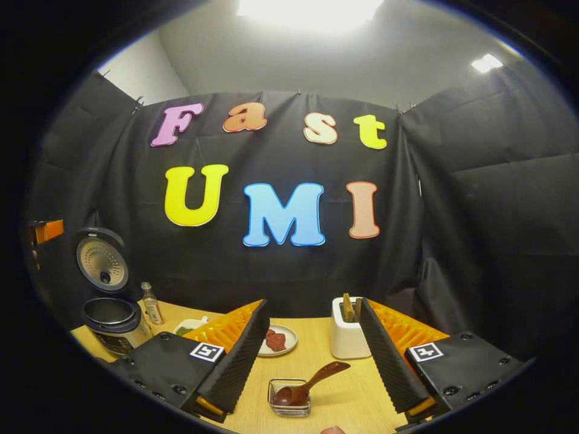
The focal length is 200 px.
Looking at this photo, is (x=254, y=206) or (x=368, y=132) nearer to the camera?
(x=254, y=206)

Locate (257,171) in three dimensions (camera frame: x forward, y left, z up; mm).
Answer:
(898, 158, 245)

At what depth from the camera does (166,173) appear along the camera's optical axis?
834mm

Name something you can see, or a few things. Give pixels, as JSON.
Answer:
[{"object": "brown wooden spoon", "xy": [308, 386]}]

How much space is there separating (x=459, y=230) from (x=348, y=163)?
2.195 ft

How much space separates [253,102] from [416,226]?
1237mm

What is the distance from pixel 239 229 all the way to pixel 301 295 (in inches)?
17.57

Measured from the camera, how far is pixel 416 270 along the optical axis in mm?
829

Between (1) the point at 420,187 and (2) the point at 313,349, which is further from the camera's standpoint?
(1) the point at 420,187

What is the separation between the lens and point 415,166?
2.970ft

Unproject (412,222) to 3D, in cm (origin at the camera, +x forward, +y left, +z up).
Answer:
(86.1, -63.6, -2.8)

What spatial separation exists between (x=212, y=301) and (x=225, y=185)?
629 mm

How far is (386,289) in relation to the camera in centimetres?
87.2

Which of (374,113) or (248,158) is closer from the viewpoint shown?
(248,158)

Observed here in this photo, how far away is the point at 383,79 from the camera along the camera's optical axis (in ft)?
3.865

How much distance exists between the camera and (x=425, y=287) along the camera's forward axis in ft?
2.410

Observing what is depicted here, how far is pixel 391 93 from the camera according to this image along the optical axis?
3.935 feet

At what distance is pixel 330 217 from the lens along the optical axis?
2.934ft
